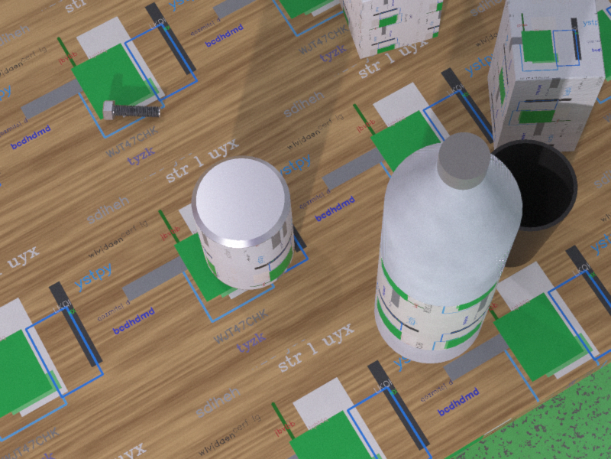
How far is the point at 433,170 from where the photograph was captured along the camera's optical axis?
0.780 m

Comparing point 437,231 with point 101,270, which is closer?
point 437,231

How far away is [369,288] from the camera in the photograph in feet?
3.456

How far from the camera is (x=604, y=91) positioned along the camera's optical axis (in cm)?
111.0

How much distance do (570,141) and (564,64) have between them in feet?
0.393

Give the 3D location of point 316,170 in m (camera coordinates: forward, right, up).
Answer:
(1.090, 0.009, 0.050)

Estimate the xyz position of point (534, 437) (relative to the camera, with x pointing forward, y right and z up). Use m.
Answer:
(1.615, 0.285, -0.259)

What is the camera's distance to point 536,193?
102.9 centimetres

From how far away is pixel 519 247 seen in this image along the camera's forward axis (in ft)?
3.256

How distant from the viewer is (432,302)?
0.880 metres

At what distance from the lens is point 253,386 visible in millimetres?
1027

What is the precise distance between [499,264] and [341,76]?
1.095 ft

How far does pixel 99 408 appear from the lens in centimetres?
102.4

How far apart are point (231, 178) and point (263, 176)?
2.4cm

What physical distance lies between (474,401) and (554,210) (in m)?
0.162

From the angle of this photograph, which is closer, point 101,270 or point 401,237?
point 401,237

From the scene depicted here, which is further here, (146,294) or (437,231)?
(146,294)

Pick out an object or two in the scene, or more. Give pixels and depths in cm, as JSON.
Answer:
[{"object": "box", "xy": [545, 71], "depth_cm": 96.5}, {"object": "bottle", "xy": [444, 247], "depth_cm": 80.1}]
